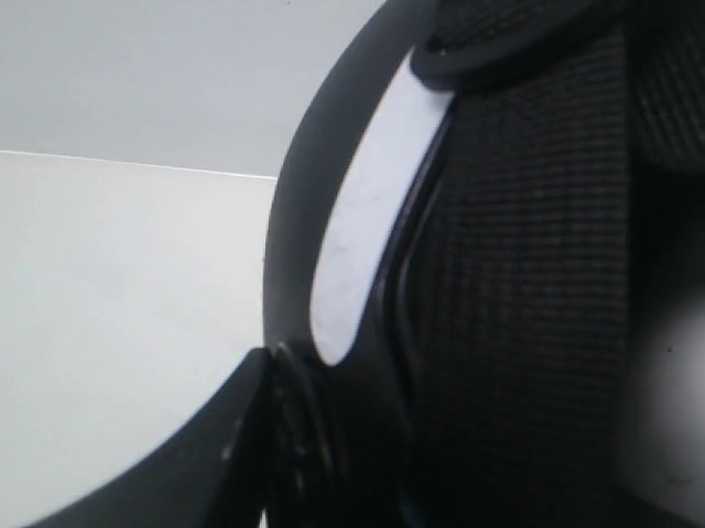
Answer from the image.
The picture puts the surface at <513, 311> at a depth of 0.072 meters.
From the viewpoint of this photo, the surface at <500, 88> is 0.082 meters away.
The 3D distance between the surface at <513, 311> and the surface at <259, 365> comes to 0.054 meters.
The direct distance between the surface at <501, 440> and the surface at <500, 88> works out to 0.050 meters.
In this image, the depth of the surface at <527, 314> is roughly 0.071 meters.
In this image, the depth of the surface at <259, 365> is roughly 0.106 meters.
